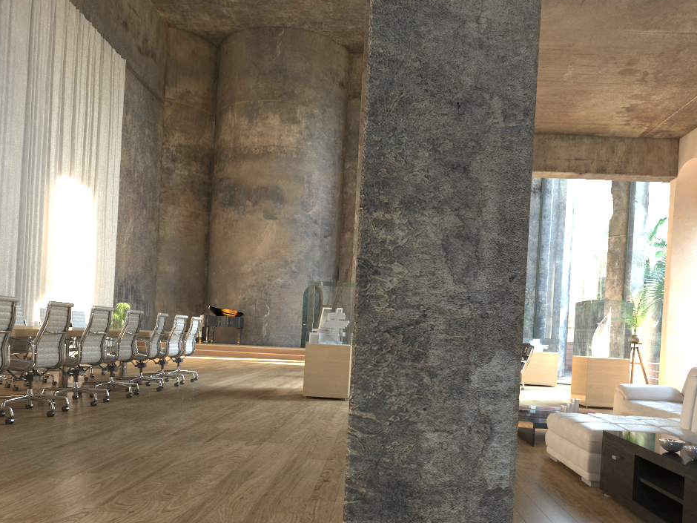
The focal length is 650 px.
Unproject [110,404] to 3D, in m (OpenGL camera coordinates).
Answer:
(-2.49, -1.49, -6.69)

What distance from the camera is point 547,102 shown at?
27.4 ft

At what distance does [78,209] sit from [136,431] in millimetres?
13539

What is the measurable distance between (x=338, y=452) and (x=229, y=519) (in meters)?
1.89

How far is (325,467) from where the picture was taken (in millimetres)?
4039

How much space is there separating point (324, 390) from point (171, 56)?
63.8ft

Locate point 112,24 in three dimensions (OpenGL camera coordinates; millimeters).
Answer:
(-6801, 6765, -19764)

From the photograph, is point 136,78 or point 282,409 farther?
point 136,78

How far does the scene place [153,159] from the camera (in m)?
23.1

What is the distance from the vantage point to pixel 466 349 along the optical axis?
1698mm

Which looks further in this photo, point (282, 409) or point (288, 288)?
point (288, 288)

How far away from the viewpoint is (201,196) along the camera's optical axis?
81.8 feet

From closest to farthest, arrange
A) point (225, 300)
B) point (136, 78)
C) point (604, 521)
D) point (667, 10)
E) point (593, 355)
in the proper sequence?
point (604, 521) → point (667, 10) → point (136, 78) → point (225, 300) → point (593, 355)

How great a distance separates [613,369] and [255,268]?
1579cm

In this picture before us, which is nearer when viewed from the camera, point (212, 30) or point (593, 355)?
point (212, 30)

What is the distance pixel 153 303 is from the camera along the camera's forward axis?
916 inches

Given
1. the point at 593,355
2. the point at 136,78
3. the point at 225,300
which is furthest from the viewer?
the point at 593,355

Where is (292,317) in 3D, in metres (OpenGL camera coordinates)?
(-1.99, -2.01, -23.12)

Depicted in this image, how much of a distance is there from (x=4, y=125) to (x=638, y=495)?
14373 millimetres

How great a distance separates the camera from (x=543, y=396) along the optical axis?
10.8 metres

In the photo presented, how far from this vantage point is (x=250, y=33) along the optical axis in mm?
24308

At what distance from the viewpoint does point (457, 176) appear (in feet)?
5.75

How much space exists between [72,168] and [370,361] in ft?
55.6
